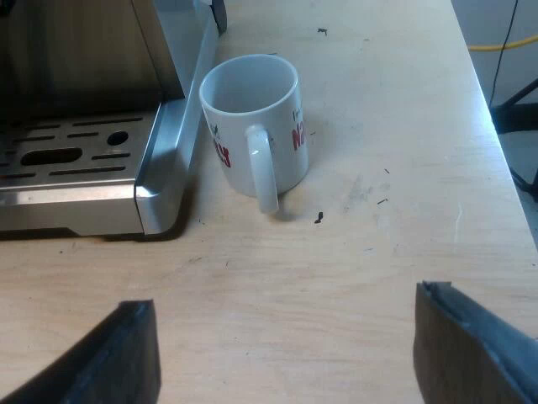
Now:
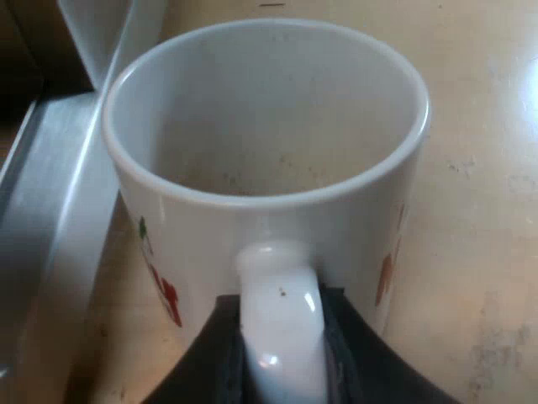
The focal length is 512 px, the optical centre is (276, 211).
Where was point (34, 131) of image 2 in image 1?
[162, 113]
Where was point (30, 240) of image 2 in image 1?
[167, 150]
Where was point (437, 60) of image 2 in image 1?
[354, 78]
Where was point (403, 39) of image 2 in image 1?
[338, 69]
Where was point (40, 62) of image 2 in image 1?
[163, 86]
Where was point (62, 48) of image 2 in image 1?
[173, 79]
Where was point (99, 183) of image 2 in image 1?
[189, 134]
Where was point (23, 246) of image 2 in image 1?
[165, 152]
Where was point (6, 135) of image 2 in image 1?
[151, 115]
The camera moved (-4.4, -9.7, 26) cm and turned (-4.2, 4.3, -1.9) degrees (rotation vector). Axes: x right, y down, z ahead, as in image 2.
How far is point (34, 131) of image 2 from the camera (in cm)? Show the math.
Same point in image 1: (162, 113)
Lens distortion: small
With the camera's turn undone = (162, 113) rotated by (4.2, -4.3, 1.9) degrees = (123, 67)
Shift in x = 123 - 34 = 89 px
Pixels from centre = 123 - 276 = -153 px
Depth = (focal length · move right - pixels from centre · move ahead) / shift = (512 · (-4.4) - (-153) · 26) / 89 = (-2252.8 - (-3978)) / 89 = 1725.2 / 89 = 19.4 cm
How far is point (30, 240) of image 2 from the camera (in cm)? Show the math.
Same point in image 1: (167, 150)
Lens distortion: small
With the camera's turn undone = (167, 150) rotated by (4.2, -4.3, 1.9) degrees = (127, 106)
Shift in y = 106 - 240 = -134 px
Pixels from centre = 106 - 211 = -105 px
Depth = (focal length · move down - pixels from centre · move ahead) / shift = (512 · (-9.7) - (-105) · 26) / (-134) = (-4966.4 - (-2730)) / (-134) = -2236.4 / (-134) = 16.7 cm
